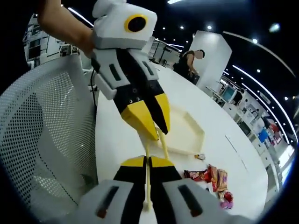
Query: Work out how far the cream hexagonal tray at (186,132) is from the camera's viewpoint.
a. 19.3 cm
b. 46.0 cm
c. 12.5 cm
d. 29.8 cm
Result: d
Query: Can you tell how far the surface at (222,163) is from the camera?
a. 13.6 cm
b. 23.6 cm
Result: b
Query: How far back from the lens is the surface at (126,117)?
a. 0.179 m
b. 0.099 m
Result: b
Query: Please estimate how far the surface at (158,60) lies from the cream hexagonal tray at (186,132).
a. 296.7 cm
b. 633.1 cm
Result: b
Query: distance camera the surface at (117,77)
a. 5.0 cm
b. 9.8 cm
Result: b
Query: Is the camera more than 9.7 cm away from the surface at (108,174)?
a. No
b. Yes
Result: b
